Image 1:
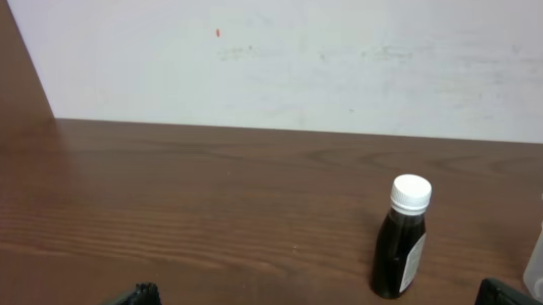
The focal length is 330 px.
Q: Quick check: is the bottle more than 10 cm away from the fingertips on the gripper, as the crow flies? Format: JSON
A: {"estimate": true}
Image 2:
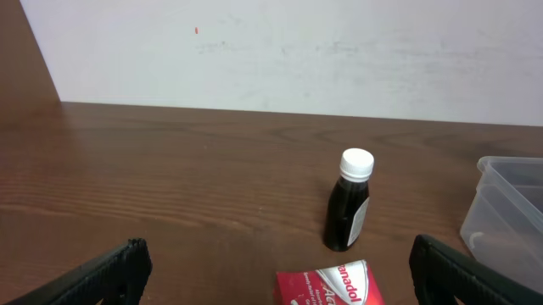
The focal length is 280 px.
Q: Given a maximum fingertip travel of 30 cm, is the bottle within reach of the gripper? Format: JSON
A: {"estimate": true}
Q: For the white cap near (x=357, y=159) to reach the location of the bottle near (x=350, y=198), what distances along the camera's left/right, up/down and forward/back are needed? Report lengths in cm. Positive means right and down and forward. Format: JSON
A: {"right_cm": -0.4, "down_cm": 3.7, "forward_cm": 1.2}
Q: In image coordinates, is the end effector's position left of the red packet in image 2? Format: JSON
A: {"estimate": true}
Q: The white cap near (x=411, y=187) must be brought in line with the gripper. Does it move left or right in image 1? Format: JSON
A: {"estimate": "left"}
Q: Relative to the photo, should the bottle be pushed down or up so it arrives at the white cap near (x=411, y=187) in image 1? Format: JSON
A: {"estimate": "up"}
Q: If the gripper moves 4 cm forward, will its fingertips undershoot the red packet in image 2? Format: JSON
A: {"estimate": true}
